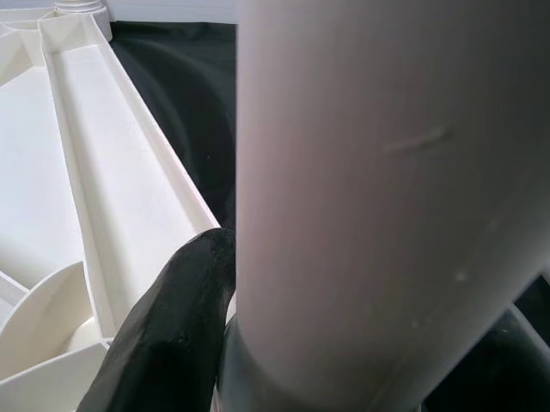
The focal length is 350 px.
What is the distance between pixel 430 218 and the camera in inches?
1.93

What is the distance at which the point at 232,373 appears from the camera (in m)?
0.067

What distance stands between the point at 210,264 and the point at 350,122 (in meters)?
0.040

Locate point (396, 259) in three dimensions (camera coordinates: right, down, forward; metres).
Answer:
(0.018, 0.009, 0.052)

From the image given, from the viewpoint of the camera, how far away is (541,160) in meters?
0.048

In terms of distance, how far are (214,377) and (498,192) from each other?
0.182 feet

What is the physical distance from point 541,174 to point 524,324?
31 millimetres

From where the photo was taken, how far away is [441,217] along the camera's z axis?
0.049 m

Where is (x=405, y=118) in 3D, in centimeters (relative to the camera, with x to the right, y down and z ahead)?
(1.7, -1.1, 4.5)

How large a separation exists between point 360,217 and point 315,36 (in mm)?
26

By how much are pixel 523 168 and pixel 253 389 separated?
0.187 ft

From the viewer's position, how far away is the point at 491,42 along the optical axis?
0.041m

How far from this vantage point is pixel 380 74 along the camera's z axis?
45 millimetres

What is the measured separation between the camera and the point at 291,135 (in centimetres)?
5.4

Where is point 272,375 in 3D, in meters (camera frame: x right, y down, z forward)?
(0.000, 0.030, 0.060)

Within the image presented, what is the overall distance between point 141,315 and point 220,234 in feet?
0.090

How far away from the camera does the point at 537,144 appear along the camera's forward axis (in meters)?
0.046

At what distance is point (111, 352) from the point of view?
0.060 m
